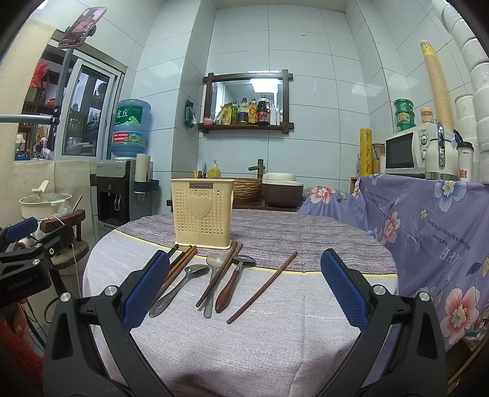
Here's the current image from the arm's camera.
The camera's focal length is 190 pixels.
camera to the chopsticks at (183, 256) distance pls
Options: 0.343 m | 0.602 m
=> 0.343 m
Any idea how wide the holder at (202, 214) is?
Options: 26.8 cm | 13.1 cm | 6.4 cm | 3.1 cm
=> 13.1 cm
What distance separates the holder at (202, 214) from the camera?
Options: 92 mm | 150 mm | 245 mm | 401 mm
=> 401 mm
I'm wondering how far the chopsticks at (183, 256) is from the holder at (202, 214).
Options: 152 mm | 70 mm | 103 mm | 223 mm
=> 103 mm
